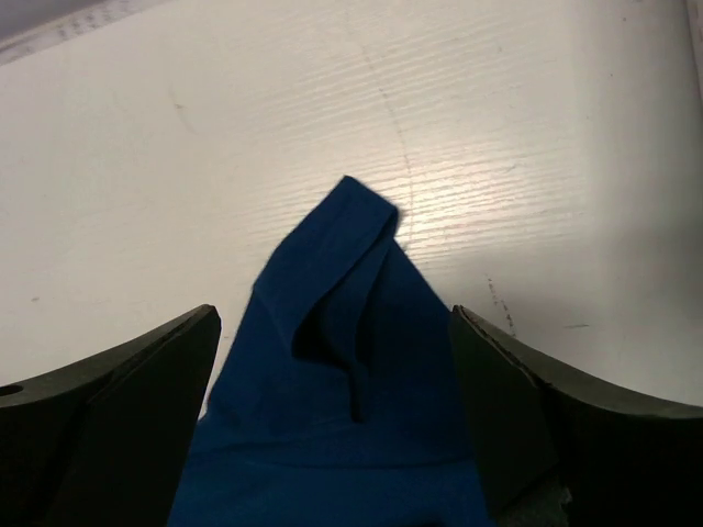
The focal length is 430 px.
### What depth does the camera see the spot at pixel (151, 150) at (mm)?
About 277mm.

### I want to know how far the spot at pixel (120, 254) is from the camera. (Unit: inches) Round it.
About 11in.

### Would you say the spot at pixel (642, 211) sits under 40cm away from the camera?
Yes.

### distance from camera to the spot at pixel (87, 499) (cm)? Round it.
About 8cm.

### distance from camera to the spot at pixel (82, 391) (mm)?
About 76mm.

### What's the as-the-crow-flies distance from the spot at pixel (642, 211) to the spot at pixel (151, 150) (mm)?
About 285mm.

